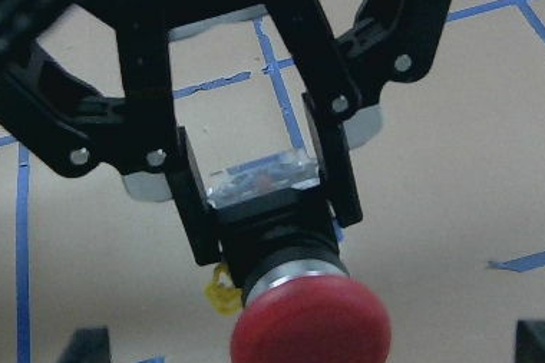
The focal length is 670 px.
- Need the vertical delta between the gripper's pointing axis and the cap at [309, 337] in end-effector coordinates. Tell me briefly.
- About 0.2 centimetres up.
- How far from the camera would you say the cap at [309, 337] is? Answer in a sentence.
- Its depth is about 15.8 centimetres.
